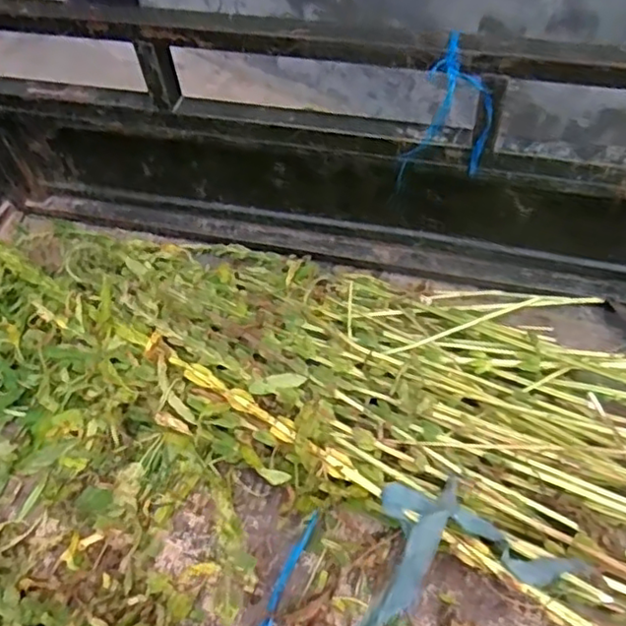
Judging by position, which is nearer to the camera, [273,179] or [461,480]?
[461,480]

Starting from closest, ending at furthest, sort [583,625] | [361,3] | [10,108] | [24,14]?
[583,625] → [24,14] → [10,108] → [361,3]

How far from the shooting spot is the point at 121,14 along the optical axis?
0.83 m

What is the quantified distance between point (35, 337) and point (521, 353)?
70.1cm

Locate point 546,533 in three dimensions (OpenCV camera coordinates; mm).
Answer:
(274, 259, 749)

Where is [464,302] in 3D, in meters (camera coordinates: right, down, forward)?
(0.234, -0.016, 0.992)

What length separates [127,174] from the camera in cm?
108.1

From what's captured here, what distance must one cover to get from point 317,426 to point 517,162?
1.390 feet

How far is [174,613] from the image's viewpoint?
0.77 meters

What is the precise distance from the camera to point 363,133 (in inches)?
33.93

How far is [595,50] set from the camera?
0.69m

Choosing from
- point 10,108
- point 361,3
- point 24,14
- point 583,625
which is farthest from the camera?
point 361,3

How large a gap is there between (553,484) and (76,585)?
0.61m

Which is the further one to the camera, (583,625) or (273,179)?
(273,179)

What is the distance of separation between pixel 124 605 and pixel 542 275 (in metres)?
0.74

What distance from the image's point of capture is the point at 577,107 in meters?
1.59

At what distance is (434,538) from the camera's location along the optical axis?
28.18 inches

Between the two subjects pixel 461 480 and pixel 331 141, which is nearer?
pixel 461 480

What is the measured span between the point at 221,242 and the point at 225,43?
38.1cm

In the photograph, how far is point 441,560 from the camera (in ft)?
2.62

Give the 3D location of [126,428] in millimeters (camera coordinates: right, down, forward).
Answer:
(-260, 161, 892)

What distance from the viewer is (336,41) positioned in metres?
0.77

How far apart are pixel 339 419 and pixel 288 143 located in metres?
0.39
